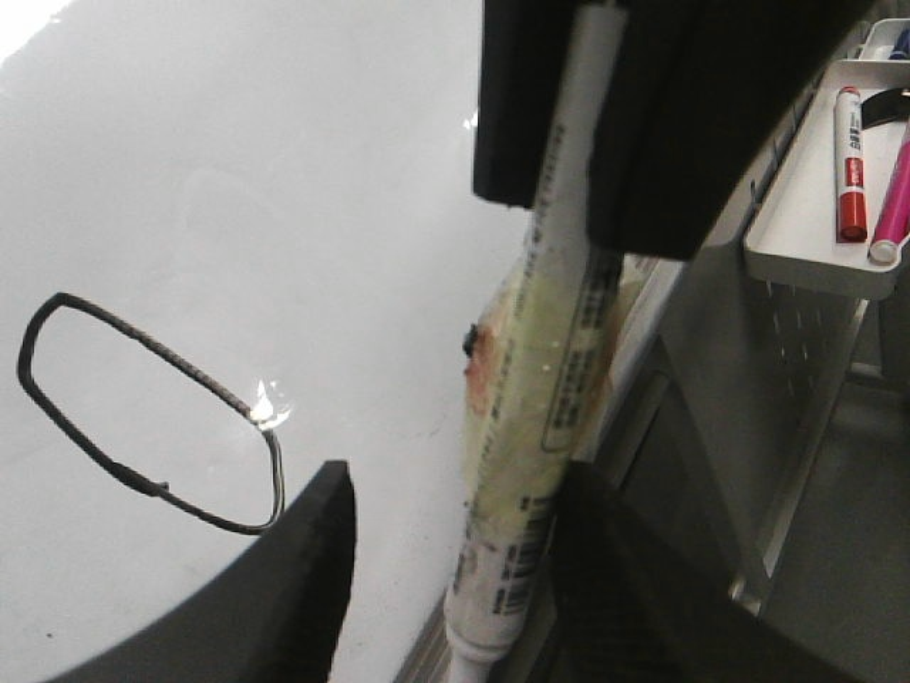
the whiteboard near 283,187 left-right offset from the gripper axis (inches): left: 2
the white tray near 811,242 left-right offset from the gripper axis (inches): right: 9
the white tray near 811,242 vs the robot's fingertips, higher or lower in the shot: higher
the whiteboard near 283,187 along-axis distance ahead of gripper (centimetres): 13
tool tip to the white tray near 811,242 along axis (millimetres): 331
